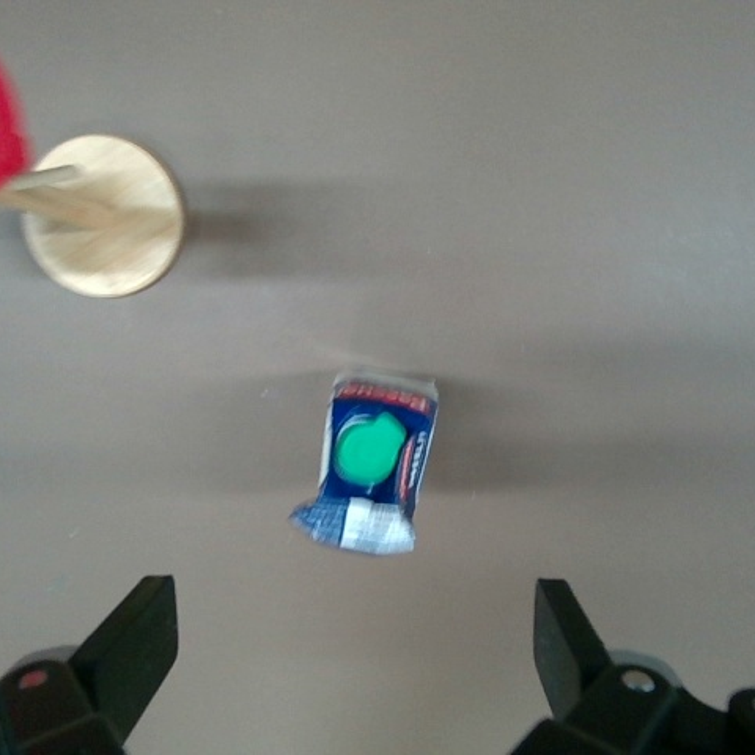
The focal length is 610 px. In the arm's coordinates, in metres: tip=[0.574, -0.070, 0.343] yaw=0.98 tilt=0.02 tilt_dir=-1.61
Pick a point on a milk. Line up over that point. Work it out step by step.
Milk: at (371, 460)
Spot straight below the gripper: (377, 476)
Gap right in the image ≈ -0.003 m
Gap up in the image ≈ 0.009 m
Image right, in the arm's axes = (cos(yaw), sin(yaw)) = (cos(0.98), sin(0.98)) = (0.557, 0.830)
Image up, in the arm's axes = (-sin(yaw), cos(yaw)) = (-0.830, 0.557)
Move = gap right × image right + gap up × image up = -0.003 × (0.557, 0.830) + 0.009 × (-0.830, 0.557) = (-0.009, 0.003) m
Goal = tip + move = (0.574, -0.070) + (-0.009, 0.003) = (0.565, -0.067) m
Distance to move = √((-0.009)² + 0.003²) = 0.009 m
Lined up before the move (within 0.02 m)? 0.009 < 0.02, so yes
